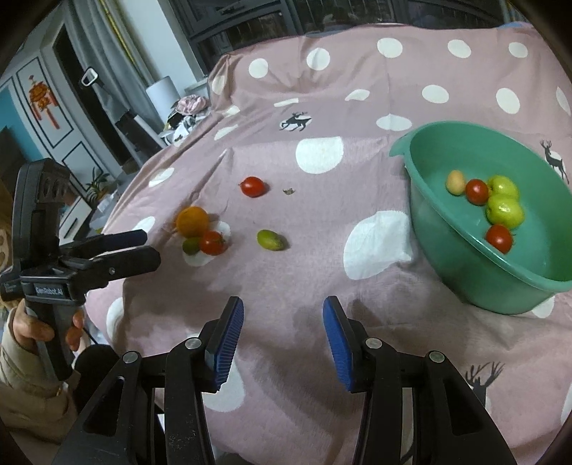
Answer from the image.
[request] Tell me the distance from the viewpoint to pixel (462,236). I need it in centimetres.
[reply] 8.9 cm
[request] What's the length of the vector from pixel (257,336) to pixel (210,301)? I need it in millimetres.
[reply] 68 mm
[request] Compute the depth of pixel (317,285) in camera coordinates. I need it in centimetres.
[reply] 18.0 cm
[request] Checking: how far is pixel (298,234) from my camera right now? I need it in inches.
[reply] 8.7 in
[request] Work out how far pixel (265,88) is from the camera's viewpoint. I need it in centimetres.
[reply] 54.3 cm
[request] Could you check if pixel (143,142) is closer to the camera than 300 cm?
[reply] Yes
